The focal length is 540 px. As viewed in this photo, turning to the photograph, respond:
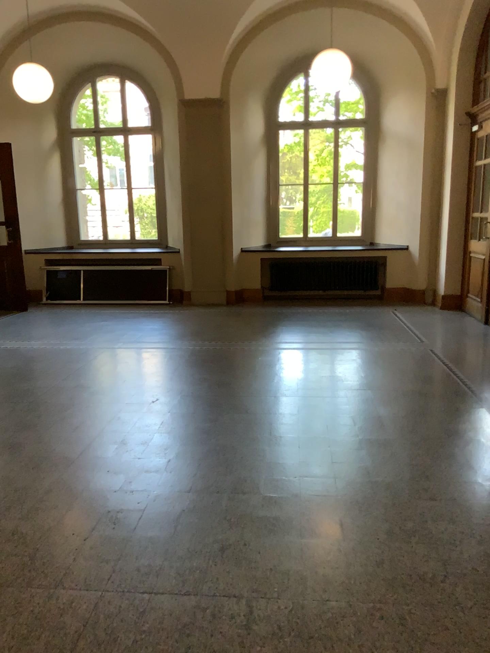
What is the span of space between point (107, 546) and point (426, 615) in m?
1.38

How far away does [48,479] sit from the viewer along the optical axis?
10.2 ft

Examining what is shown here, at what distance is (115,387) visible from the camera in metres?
4.75

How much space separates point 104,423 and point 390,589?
7.89 ft

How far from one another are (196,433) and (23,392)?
5.93 ft

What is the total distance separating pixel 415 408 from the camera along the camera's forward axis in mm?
4102

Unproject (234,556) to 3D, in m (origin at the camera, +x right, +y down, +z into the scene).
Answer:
(-0.04, 1.05, 2.39)

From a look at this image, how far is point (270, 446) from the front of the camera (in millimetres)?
3514

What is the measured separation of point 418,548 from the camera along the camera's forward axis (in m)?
2.40

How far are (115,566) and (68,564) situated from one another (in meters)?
0.21

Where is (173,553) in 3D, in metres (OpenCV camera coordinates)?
(-0.31, 1.05, 2.42)

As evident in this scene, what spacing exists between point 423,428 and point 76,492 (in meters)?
2.29

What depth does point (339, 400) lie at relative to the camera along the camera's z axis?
14.2 feet

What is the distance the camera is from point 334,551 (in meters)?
2.41

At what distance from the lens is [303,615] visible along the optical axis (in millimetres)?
2035

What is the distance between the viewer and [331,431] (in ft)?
12.2

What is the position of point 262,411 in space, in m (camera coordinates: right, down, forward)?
(0.15, 0.70, 4.16)
